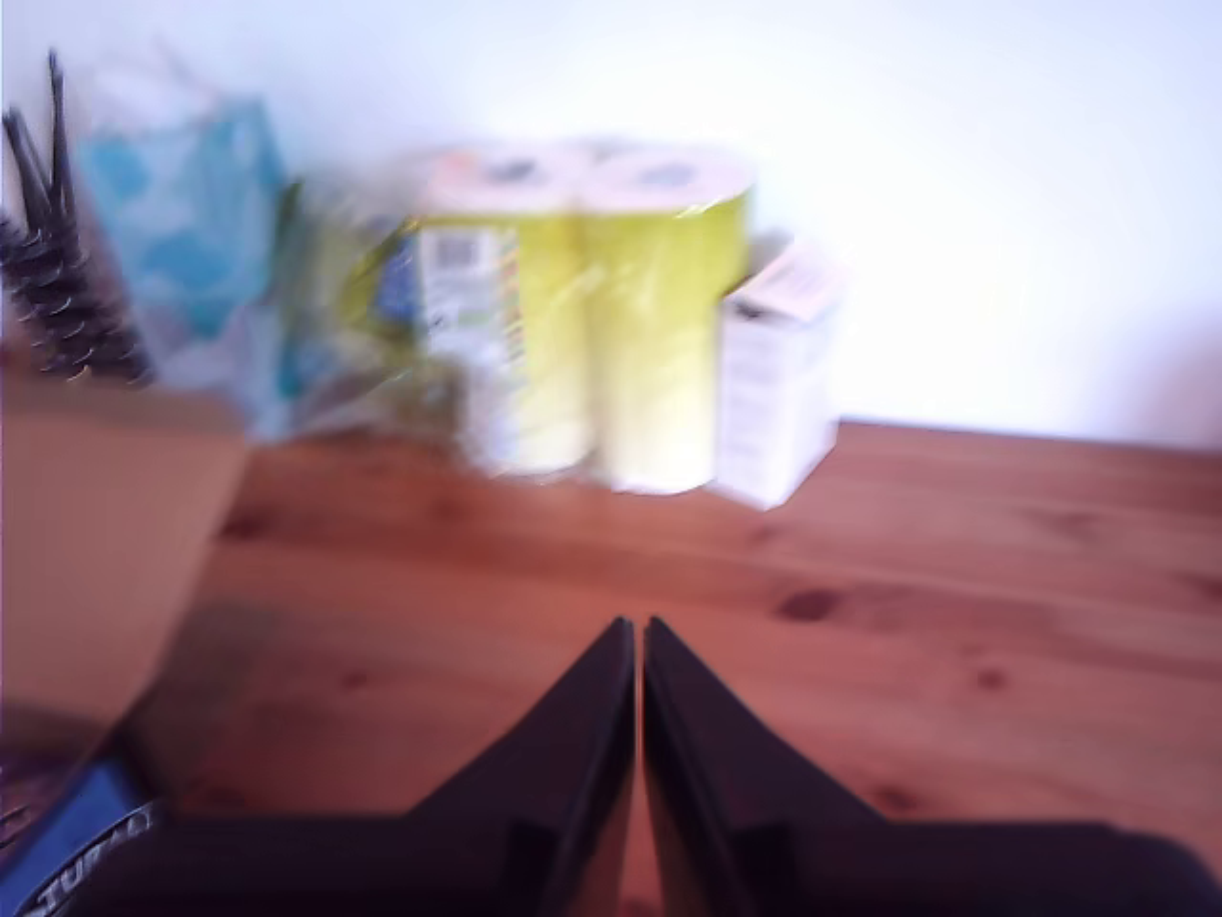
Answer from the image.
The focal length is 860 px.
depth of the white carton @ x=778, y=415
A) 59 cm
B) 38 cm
A
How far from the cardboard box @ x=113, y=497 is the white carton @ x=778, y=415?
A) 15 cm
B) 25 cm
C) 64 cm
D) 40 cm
D
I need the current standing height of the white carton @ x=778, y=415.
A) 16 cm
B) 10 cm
A
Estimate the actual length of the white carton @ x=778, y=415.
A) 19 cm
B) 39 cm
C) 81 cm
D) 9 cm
A
